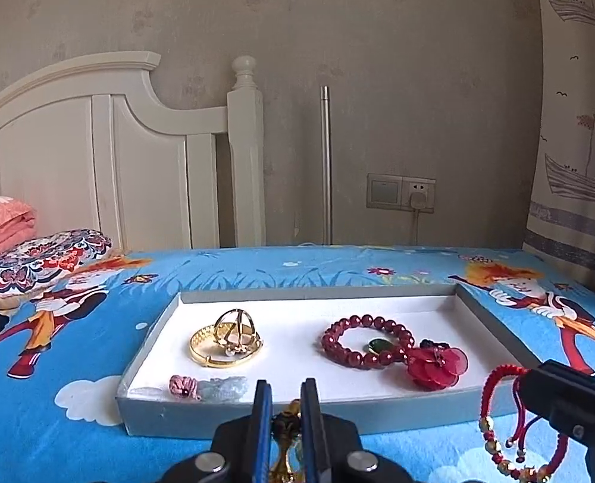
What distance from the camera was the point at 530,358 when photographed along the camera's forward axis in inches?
8.89

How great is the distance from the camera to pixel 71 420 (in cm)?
20.1

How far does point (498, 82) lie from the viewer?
2.590 feet

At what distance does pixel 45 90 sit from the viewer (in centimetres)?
93.2

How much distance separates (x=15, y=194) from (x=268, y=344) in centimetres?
128.2

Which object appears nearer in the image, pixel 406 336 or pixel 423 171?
pixel 406 336

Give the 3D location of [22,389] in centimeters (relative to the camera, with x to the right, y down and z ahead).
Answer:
(-23.3, 11.4, 22.7)

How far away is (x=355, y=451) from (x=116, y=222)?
1.080 meters

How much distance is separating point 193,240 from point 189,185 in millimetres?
150

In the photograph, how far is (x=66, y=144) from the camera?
971 mm

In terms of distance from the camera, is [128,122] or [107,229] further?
[107,229]

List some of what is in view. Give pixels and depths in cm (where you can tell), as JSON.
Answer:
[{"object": "gold bracelet", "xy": [285, 475]}, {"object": "red bead bracelet", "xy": [366, 339]}, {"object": "grey tray", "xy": [489, 320], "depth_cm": 29.2}]

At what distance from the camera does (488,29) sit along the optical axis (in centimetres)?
75.9

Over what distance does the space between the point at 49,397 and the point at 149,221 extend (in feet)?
2.669

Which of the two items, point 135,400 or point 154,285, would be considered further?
point 154,285

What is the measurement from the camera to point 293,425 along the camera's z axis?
4.16 inches

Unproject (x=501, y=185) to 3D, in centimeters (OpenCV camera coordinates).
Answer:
(52.9, -16.5, 84.8)

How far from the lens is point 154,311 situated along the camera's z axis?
1.228ft
